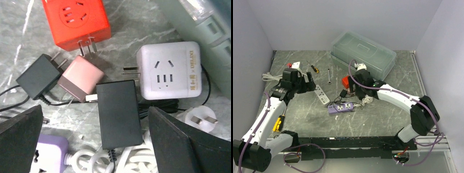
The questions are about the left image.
1. With a tolerance of 1 inch, is the gripper pointed at the small black plug at column 39, row 75? Write 1 for yes and 0 for no.
0
2. Tell me the along-axis distance from the gripper's tips to the pink adapter at column 81, row 79. Answer in inches.
2.8 inches
3. Compare the black adapter at column 119, row 114 and the white cube socket at column 168, row 69: which is nearer the fingertips?
the black adapter
4. Looking down the gripper's axis, how far ahead of the tips is the small black plug at column 39, row 75? Answer in inches.
3.0 inches
